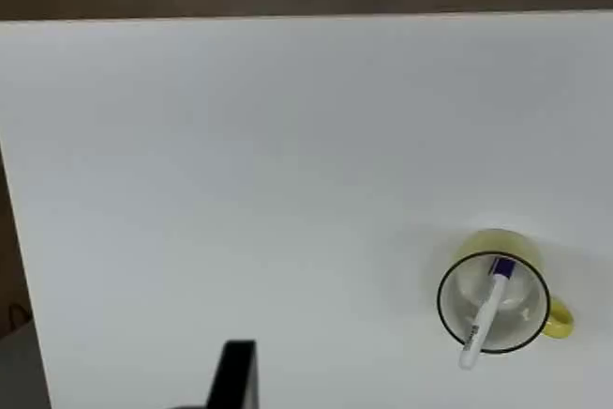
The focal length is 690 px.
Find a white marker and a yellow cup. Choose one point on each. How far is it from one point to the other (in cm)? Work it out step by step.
White marker: at (502, 265), depth ≈ 63.3 cm
Yellow cup: at (531, 312), depth ≈ 62.1 cm
Gap in the image plane ≈ 4.9 cm
Depth gap = 63.3 - 62.1 = 1.2 cm
Straight-line distance = √(gap in the image plane² + depth gap²) = √(4.9² + 1.2²) = 5.0 cm
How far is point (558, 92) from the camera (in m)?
0.602
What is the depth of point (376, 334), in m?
0.739
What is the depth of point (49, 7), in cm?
163.7
